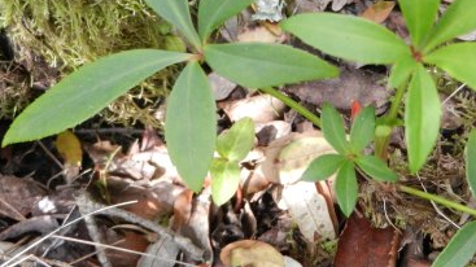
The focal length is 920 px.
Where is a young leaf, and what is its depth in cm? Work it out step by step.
Position in the image: (87, 92)
Edge pixels: (1, 141), (187, 53)
Size in the image = sqrt((187 - 1)^2 + (141 - 53)^2) = 206 px
Actual size: about 6.8 cm
Distance = focal length * actual size / size in the image = 920 * 6.8 / 206 = 30.4 cm
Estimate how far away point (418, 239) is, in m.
0.394
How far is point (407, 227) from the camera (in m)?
0.393
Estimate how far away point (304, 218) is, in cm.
40.9
